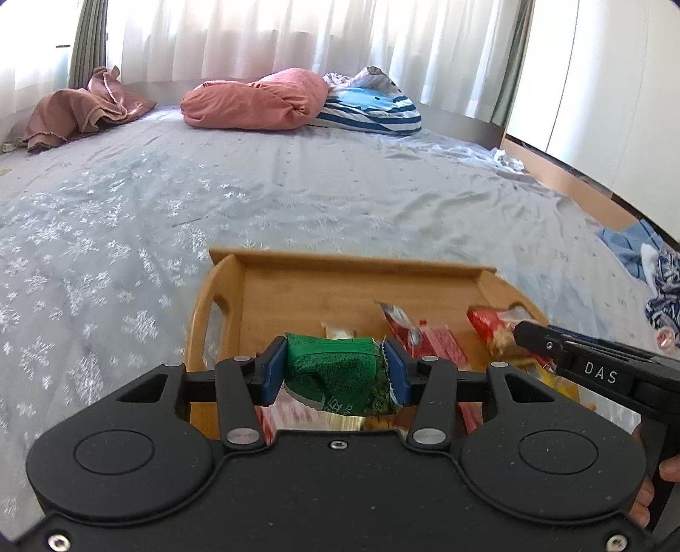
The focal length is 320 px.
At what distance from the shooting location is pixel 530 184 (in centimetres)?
101.4

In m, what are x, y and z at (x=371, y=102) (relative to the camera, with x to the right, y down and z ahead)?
(0.134, -0.681, 1.172)

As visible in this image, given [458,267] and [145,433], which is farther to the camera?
[458,267]

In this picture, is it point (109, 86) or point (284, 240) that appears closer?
point (284, 240)

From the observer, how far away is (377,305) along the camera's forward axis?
33.0 centimetres

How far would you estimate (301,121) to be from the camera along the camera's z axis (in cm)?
94.5

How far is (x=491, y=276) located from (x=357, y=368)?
1.100 ft

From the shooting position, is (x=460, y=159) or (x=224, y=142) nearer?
(x=224, y=142)

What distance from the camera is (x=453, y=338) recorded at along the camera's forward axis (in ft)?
0.972

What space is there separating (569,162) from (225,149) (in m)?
1.295

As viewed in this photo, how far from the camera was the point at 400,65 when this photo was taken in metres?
1.353

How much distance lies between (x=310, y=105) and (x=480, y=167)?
25.51 inches

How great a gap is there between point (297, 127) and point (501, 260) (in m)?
0.775

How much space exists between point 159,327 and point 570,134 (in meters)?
1.487

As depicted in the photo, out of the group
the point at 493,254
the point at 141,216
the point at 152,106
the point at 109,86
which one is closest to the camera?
the point at 141,216

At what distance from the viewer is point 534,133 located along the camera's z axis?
120.7cm

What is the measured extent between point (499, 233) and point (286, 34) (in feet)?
4.480

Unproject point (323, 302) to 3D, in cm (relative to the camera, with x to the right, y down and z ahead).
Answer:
(-1.5, 3.4, 31.8)

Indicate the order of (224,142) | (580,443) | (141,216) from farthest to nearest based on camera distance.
1. (224,142)
2. (141,216)
3. (580,443)

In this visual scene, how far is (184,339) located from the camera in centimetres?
24.6

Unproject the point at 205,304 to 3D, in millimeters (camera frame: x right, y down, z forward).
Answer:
(-108, 30, 241)

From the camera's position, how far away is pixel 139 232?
0.352m

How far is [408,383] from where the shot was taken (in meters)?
0.097
